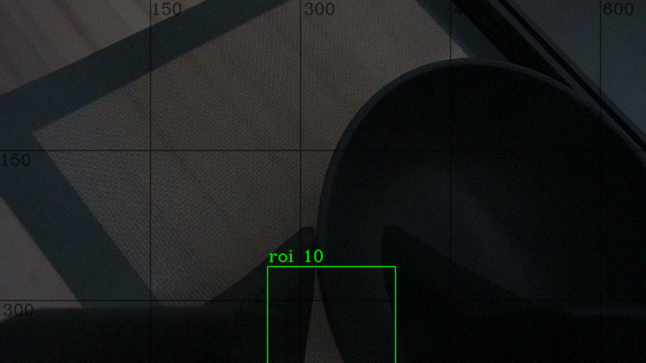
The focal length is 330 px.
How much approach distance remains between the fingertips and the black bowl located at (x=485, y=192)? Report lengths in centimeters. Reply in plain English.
Looks like 4.6 centimeters.
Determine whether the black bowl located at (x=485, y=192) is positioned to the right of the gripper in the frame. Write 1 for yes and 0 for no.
1
